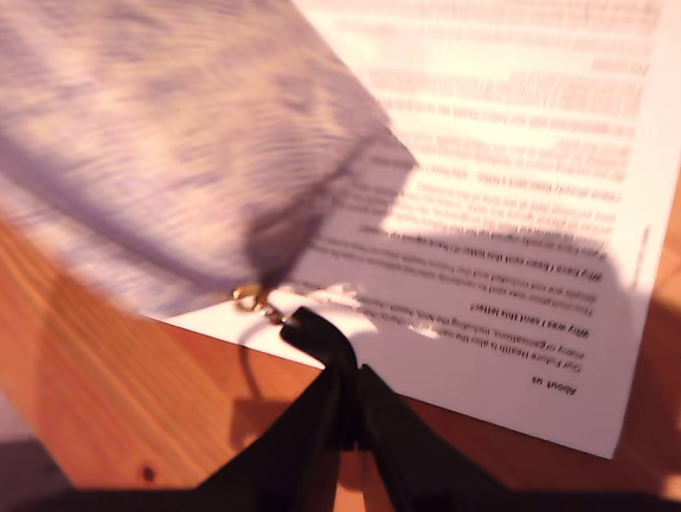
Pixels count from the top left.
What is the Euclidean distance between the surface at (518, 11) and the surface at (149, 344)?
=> 213 mm
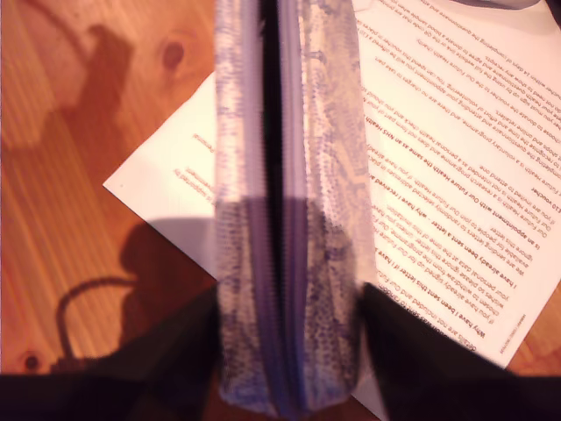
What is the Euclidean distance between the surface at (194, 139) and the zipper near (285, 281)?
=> 124 mm
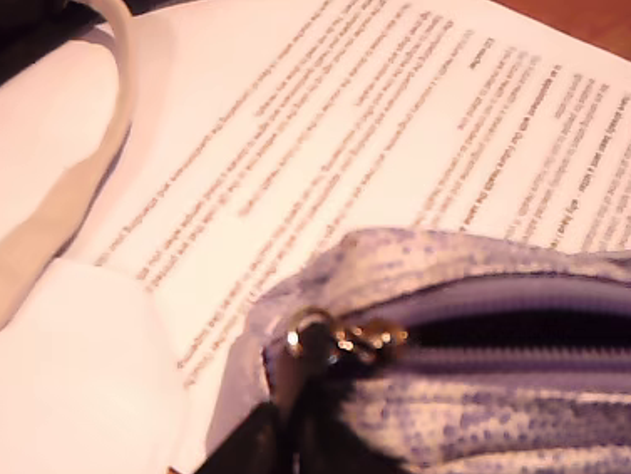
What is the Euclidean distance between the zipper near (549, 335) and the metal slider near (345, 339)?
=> 31 mm
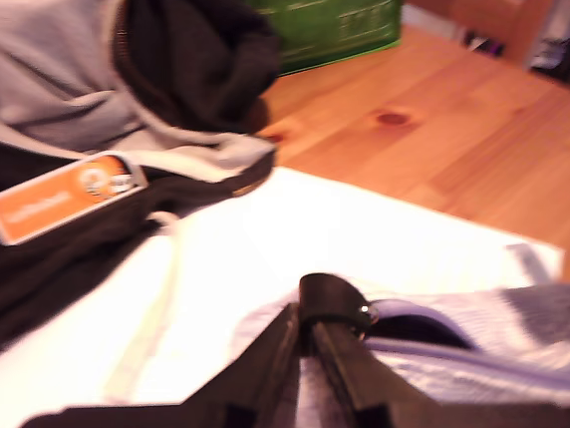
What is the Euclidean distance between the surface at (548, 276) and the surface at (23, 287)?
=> 317 mm
